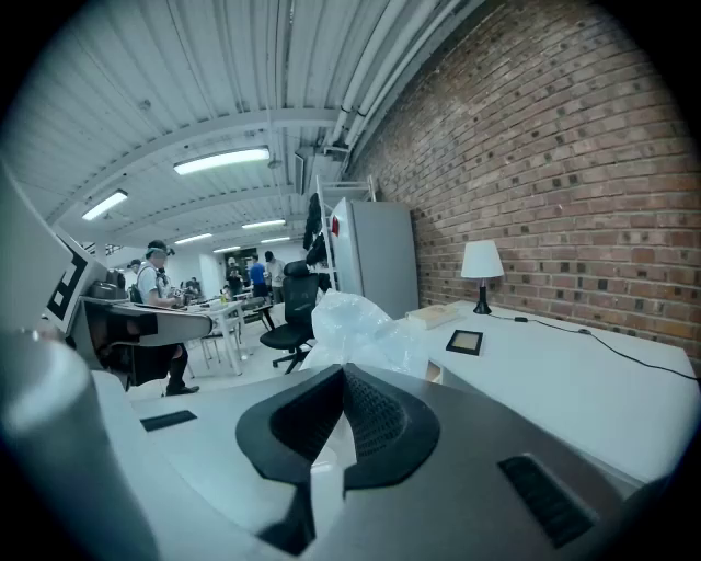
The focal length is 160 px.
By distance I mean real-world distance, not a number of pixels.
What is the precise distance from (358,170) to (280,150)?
3.974 ft

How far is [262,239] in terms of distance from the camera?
4.135 metres

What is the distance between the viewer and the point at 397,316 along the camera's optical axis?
1.276 metres

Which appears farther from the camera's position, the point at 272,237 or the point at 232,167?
the point at 272,237

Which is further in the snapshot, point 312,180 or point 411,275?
point 312,180

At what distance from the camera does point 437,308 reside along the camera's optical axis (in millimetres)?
808

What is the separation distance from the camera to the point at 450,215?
3.190 ft

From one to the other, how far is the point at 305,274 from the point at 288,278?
240mm

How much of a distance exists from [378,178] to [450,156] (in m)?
0.985

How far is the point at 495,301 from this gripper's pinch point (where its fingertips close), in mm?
1080

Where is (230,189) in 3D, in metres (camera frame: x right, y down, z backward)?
(-2.281, -1.745, -2.567)

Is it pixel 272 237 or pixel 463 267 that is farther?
pixel 272 237

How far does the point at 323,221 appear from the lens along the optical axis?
1.587m

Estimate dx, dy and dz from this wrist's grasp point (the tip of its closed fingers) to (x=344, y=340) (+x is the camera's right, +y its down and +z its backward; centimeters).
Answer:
(0.4, -0.6, -1.6)

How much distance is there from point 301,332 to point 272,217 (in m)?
3.932

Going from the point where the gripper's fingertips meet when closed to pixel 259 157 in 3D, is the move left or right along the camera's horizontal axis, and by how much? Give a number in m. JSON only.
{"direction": "left", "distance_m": 1.070}

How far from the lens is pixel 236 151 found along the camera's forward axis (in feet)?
4.530

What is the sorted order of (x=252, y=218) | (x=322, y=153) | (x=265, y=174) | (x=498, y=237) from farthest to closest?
(x=252, y=218) → (x=265, y=174) → (x=322, y=153) → (x=498, y=237)

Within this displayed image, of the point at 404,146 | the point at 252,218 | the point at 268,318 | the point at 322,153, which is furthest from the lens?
the point at 252,218

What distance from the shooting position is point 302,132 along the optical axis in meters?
1.762

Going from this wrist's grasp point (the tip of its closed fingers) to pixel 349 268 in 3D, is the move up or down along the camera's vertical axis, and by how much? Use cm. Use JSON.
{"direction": "up", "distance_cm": 13.0}

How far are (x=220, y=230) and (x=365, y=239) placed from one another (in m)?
4.635

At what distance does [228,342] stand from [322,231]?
160.5 cm

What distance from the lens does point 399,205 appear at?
1.226 meters

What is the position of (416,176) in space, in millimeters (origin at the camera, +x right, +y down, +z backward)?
(558, -837, -1173)

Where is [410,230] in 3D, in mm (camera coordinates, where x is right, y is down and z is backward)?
(500, -395, -1269)

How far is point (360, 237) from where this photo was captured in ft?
3.742
